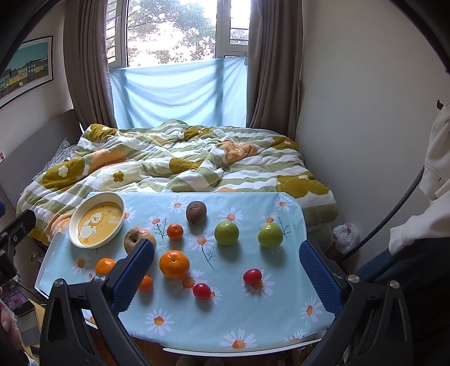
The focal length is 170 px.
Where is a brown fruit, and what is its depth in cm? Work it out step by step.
Location: (196, 210)
Edges: (186, 212), (206, 212)
Apparent size = 206 - 186 = 20 px
Physical size ≈ 4.9 cm
Depth = focal length · physical size / apparent size = 170 · 4.9 / 20 = 41.7 cm
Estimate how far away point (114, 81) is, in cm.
115.6
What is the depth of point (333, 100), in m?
0.761
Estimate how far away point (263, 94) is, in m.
1.233
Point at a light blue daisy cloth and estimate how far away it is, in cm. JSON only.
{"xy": [269, 314], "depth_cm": 25.3}
